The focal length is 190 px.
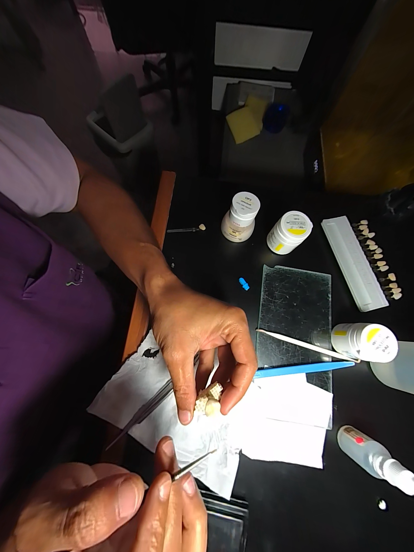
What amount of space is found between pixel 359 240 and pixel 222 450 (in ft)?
1.17

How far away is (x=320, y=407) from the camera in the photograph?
24.3 centimetres

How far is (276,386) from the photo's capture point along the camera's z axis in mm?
247

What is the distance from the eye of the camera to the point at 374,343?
0.711 feet

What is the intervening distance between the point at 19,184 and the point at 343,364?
0.45 meters

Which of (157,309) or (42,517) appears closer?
(42,517)

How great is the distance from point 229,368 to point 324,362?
144 millimetres

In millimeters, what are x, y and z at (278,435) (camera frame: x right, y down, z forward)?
(85, 192, 231)

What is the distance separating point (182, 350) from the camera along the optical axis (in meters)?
0.17

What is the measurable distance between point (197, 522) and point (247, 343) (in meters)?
0.12

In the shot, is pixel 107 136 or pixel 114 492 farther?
pixel 107 136

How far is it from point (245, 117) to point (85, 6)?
2.29 meters

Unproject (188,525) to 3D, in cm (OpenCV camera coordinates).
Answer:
(-1.2, 15.6, 12.0)

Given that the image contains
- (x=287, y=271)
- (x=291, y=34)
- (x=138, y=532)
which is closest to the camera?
(x=138, y=532)

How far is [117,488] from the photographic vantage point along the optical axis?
0.357 feet

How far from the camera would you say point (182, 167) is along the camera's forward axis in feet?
5.30

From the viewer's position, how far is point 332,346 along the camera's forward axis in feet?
0.87

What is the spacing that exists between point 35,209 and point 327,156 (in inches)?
25.16

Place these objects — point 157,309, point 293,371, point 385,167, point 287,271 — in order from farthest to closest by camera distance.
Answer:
point 385,167 → point 287,271 → point 293,371 → point 157,309

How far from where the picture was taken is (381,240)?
0.30 metres

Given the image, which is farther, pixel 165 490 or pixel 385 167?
pixel 385 167

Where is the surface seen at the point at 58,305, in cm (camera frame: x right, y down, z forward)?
(-18.5, 3.6, 23.8)

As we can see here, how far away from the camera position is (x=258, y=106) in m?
0.62
